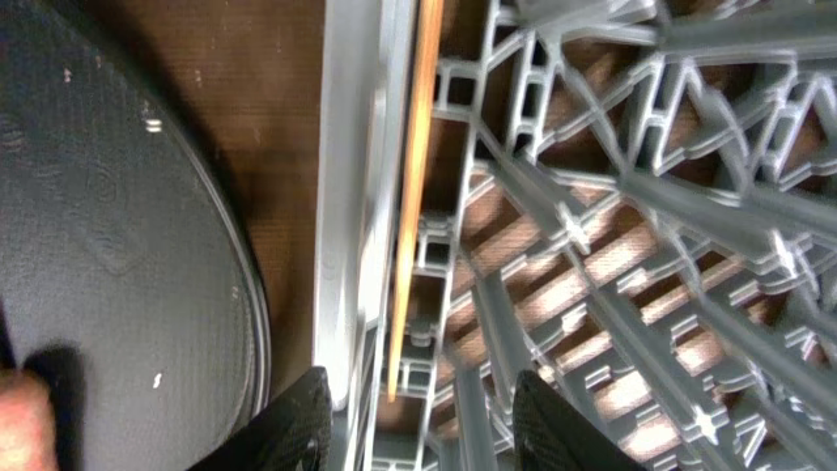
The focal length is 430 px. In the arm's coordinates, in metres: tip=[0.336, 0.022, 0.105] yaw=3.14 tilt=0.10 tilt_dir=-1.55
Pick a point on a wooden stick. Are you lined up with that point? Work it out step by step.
Wooden stick: at (411, 211)
Going straight down, the gripper lands at: (416, 253)
Offset right in the image ≈ -0.002 m
Offset up in the image ≈ 0.018 m
Image right, in the arm's axes = (cos(yaw), sin(yaw)) = (cos(3.14), sin(3.14)) = (-1.000, 0.002)
Image up, in the arm's axes = (-sin(yaw), cos(yaw)) = (-0.002, -1.000)
Move = offset right * image right + offset up * image up = -0.002 * (-1.000, 0.002) + 0.018 * (-0.002, -1.000) = (0.002, -0.018) m
New position = tip + move = (0.336, 0.022) + (0.002, -0.018) = (0.338, 0.004) m
Length of the move = sqrt(0.002^2 + (-0.018)^2) = 0.018 m
Lined up (within 0.02 m)? 0.018 < 0.02, so yes
